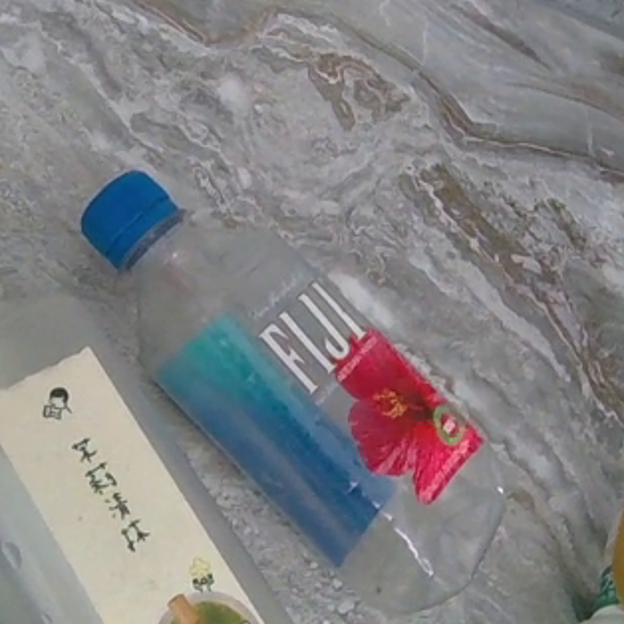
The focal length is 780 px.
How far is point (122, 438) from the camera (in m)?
0.199
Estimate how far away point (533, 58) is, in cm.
45.0
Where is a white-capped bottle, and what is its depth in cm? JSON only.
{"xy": [142, 615], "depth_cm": 17.9}
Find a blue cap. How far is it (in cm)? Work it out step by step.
Location: (128, 211)
Endpoints: (95, 248), (158, 185)
Apparent span = √((158 − 95)² + (248 − 185)²) = 89 px
Physical span ≈ 3.0 cm
Depth = focal length × physical span ÷ apparent span = 780 × 3.0 ÷ 89 = 26.3 cm
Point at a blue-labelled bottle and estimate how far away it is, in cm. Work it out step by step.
Location: (251, 336)
Endpoints: (104, 189), (475, 571)
Apparent span = √((475 − 104)² + (571 − 189)²) = 533 px
Physical span ≈ 16.2 cm
Depth = focal length × physical span ÷ apparent span = 780 × 16.2 ÷ 533 = 23.7 cm
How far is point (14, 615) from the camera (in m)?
0.198
